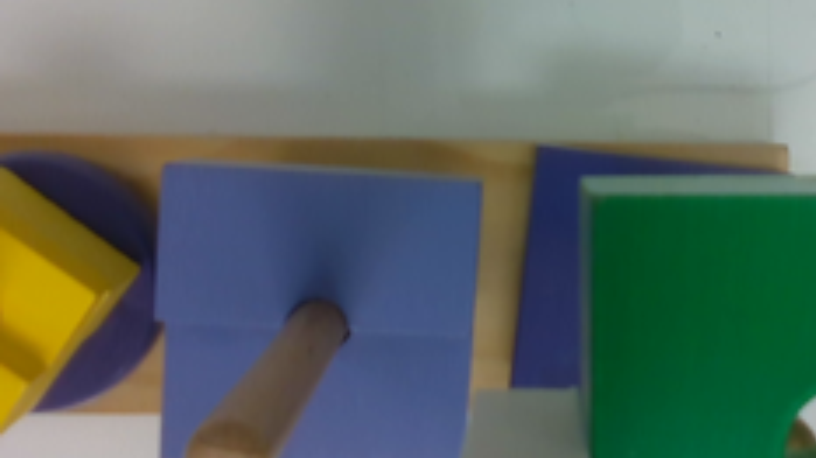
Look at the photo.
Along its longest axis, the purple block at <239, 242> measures 0.075 metres.
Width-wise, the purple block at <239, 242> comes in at 0.031 metres.
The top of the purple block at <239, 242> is 0.088 metres above the work surface.
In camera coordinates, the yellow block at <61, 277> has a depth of 0.273 metres.
